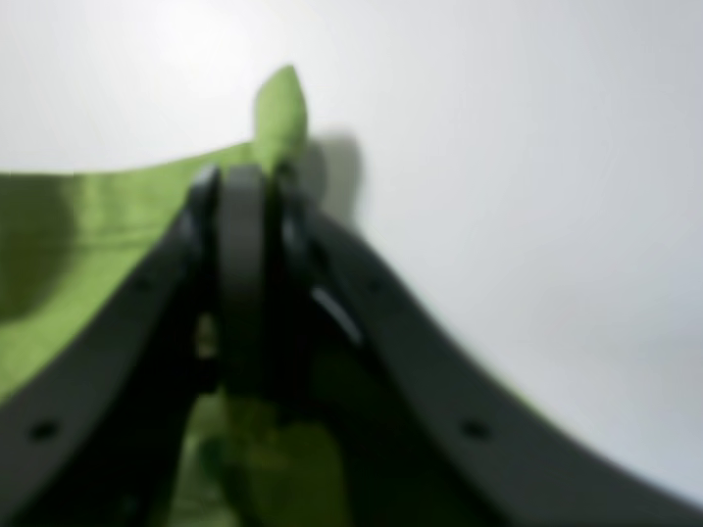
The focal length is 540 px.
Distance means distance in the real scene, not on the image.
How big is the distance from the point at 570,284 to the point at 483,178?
26 millimetres

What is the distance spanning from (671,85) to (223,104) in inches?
3.61

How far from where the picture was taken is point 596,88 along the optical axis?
11.3cm

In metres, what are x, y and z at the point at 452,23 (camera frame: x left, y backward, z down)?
(-0.021, -0.118, -0.051)

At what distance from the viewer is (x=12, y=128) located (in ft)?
0.447

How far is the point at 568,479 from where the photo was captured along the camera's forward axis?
2.17 inches

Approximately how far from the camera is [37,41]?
0.136 meters

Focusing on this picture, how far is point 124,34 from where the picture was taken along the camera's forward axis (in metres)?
0.131

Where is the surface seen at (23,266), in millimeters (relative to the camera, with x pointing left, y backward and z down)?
(84, -126, 1)

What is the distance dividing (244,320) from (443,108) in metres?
0.062

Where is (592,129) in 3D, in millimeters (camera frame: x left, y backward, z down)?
(-46, -113, -26)

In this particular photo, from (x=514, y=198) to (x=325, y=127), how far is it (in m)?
0.043

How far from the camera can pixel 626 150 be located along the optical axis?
11.2 cm

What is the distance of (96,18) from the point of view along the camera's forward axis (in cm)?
13.3

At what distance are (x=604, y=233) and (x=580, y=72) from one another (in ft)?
0.105

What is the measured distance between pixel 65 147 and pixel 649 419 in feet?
0.477

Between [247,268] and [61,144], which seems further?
[61,144]

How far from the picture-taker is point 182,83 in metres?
0.128

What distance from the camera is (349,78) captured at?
0.397 feet
